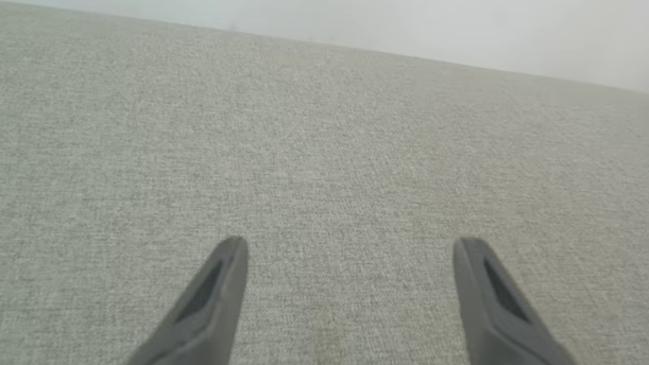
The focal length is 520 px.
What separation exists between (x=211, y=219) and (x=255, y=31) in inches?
14.97

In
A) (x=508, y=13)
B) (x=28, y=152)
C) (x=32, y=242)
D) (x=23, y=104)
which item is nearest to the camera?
(x=32, y=242)

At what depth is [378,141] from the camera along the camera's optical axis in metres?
0.256

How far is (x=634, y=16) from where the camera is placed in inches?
23.86

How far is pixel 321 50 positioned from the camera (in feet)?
1.159

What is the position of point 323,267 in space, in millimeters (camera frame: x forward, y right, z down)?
(182, -1, 30)

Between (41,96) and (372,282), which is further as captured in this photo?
(41,96)

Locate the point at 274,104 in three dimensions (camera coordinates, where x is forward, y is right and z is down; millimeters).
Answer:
(264, -26, -40)

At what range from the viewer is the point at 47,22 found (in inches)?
11.72

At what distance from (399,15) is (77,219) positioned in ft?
1.476

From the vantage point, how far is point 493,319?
3.03 inches

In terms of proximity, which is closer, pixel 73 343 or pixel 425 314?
pixel 73 343

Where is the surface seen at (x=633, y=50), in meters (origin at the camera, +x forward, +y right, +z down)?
(0.636, 0.388, -0.167)

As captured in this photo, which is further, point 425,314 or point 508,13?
point 508,13

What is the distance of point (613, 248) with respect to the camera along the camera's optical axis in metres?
0.230

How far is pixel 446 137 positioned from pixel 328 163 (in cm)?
7.9

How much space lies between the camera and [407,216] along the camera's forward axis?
0.214 m

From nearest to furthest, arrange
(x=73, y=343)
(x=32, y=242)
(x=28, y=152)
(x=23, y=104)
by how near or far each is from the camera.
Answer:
(x=73, y=343)
(x=32, y=242)
(x=28, y=152)
(x=23, y=104)

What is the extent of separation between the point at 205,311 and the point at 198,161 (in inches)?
5.33

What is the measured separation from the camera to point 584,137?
322 millimetres

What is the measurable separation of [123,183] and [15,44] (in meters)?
0.131

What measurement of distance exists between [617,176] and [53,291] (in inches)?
11.08

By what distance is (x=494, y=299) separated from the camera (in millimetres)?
81
